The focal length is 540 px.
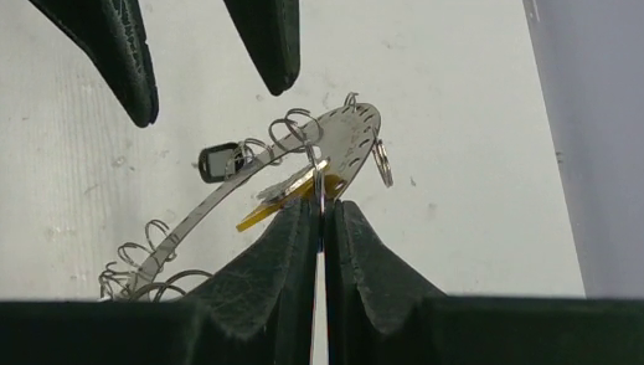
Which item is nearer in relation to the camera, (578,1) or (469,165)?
(469,165)

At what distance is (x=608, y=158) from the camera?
739mm

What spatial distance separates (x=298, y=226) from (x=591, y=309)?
9.1cm

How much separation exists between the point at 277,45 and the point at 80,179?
312 mm

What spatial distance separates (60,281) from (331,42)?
350mm

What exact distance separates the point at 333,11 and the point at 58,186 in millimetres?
337

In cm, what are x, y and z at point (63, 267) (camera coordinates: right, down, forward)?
(-18.7, 6.1, 39.7)

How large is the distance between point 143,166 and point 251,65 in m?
0.147

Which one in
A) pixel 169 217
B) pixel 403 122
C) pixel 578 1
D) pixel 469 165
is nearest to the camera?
pixel 169 217

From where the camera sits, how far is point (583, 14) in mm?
759

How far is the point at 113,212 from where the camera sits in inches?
16.63

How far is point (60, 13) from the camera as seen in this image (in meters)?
0.147

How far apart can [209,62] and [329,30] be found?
6.00 inches

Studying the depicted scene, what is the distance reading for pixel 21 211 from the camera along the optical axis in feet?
1.274

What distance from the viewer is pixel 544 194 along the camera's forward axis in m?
0.725

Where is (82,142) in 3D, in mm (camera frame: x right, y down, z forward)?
(-186, -32, 419)

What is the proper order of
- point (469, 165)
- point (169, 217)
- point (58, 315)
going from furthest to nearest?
point (469, 165) > point (169, 217) > point (58, 315)

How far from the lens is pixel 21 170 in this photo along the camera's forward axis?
1.290ft

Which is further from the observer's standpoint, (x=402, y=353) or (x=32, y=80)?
(x=32, y=80)

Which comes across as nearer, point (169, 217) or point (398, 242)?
point (169, 217)

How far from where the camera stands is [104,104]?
433 mm

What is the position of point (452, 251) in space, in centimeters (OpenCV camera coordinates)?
(14.7, 7.7, 61.0)

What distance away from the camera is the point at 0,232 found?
14.91 inches
